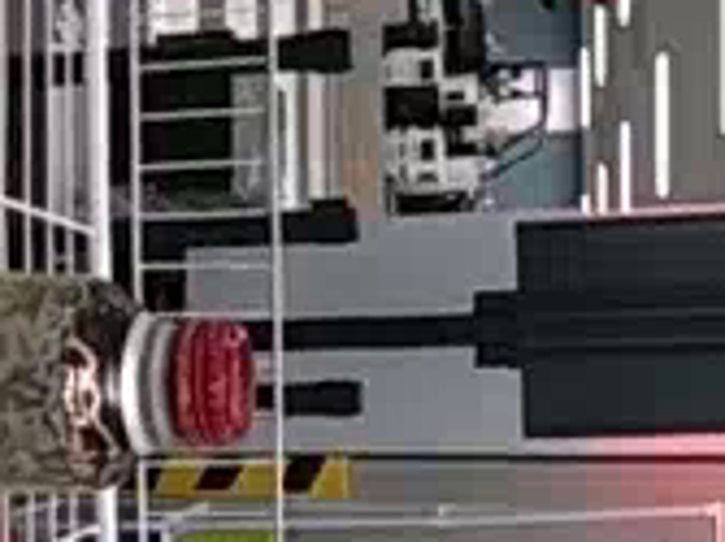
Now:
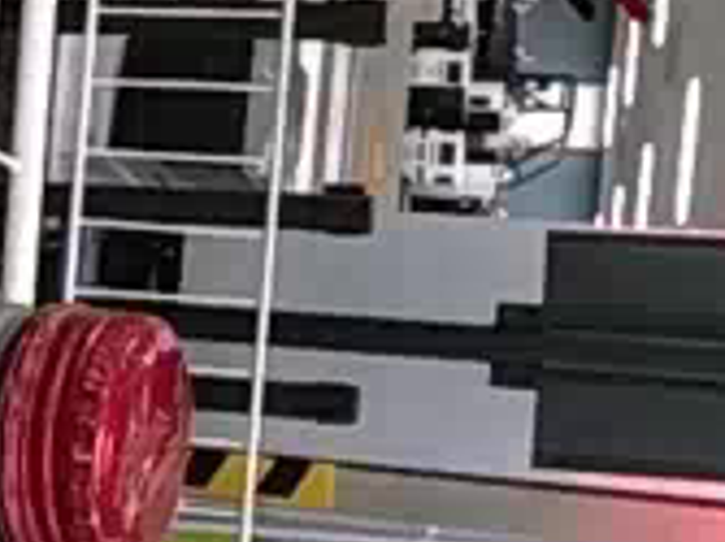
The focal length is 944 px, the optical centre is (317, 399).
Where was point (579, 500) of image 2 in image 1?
[572, 468]
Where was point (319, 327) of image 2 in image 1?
[322, 330]
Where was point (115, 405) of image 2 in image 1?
[235, 367]
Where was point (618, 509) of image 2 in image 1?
[613, 473]
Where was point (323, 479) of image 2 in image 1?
[337, 472]
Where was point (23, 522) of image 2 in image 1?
[199, 423]
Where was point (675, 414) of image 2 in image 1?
[644, 377]
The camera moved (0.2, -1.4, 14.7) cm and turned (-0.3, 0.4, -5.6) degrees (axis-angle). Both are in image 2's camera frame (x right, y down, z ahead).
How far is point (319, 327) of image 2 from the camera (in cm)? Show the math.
Match in image 1: (322, 330)
Lens distortion: small
Corrected for the turn = (322, 330) rotated by (0.3, -0.4, 5.6) degrees = (322, 326)
Disparity in x = 322 − 319 = 3 px, too small to triangulate
Estimated depth ≈ 123.6 cm
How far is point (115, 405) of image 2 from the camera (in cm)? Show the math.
Match in image 1: (235, 367)
Lens distortion: small
Corrected for the turn = (235, 367) rotated by (0.3, -0.4, 5.6) degrees = (232, 354)
Disparity in x = 232 − 115 = 117 px
Pixels from centre = 232 − 317 = -85 px
Depth = (focal length × move right − pixels from centre × move ahead) / disparity = (944 × 0.2 − (-85) × 14.7) / 117 = (188.8 − (-1249.5)) / 117 = 1438.3 / 117 = 12.3 cm
